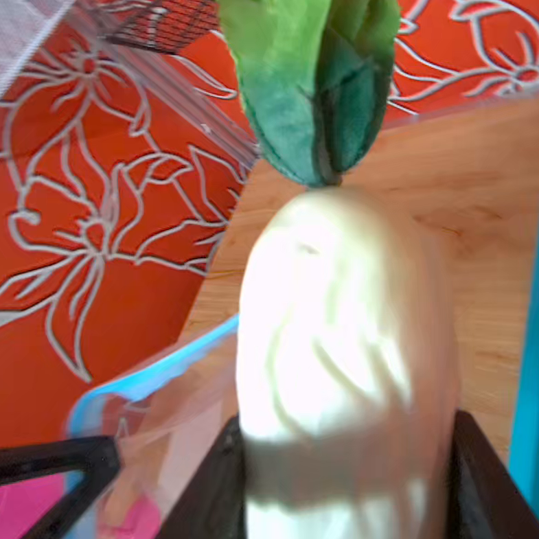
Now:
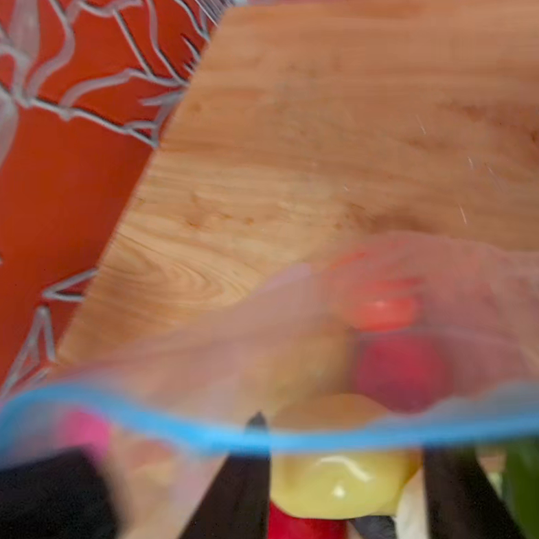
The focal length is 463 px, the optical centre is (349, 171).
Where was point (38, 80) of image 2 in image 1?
[118, 238]
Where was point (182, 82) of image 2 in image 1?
[227, 222]
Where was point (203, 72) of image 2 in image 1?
[238, 213]
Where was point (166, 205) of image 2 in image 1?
[208, 324]
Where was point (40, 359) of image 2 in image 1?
hidden
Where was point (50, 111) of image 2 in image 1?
[126, 260]
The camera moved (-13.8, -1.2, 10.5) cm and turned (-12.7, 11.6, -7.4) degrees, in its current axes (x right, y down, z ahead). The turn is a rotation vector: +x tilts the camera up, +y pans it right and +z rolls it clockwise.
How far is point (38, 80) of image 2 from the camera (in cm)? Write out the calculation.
Same point in image 1: (118, 238)
Lens distortion: small, but non-square pixels can throw off triangulation
Depth by eye ≈ 49.2 cm
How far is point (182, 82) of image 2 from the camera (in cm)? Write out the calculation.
Same point in image 1: (227, 222)
Lens distortion: small, but non-square pixels can throw off triangulation
Depth by eye ≈ 65.6 cm
